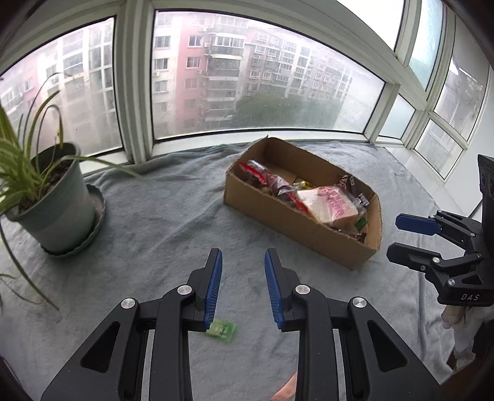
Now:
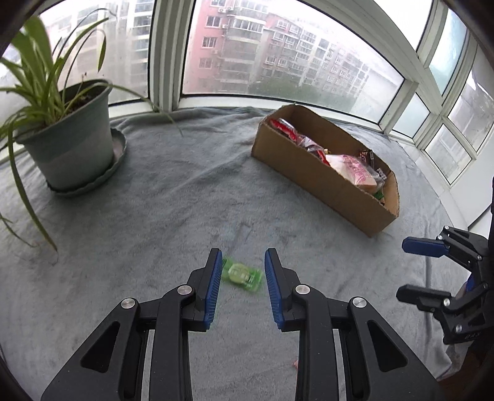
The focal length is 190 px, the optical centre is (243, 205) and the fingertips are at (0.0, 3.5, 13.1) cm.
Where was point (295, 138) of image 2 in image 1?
[265, 181]
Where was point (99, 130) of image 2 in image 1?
[75, 200]
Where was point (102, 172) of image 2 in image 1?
[86, 236]
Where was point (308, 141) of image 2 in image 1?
[280, 181]
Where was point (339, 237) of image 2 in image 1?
[316, 278]
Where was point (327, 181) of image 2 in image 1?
[299, 225]
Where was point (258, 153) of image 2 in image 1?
[230, 201]
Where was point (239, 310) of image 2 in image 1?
[217, 357]
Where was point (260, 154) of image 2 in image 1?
[231, 202]
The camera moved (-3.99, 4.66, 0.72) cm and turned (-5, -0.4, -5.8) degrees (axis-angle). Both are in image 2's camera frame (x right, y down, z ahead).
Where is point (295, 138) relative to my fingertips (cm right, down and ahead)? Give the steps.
In image 1: (265, 181)
Lens distortion: too large to triangulate
Depth ~ 27.5 cm
Right of the camera ~ 8.1 cm
Down from the camera ~ -10.4 cm
From the fingertips = (right, down, depth) - fingertips = (8.1, -10.4, 27.5) - (0.0, 3.5, 13.1) = (8.1, -13.9, 14.4) cm
If I closed now, would that point be between the fingertips? no
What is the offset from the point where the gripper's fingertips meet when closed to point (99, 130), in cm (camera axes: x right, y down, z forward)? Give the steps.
In image 1: (75, 200)
Lens distortion: too large to triangulate
Depth ~ 16.6 cm
Right of the camera ~ -17.1 cm
Down from the camera ~ -9.0 cm
From the fingertips = (right, down, depth) - fingertips = (-17.1, -9.0, 16.6) - (0.0, 3.5, 13.1) = (-17.1, -12.5, 3.5) cm
If I closed now, would that point be between the fingertips? no
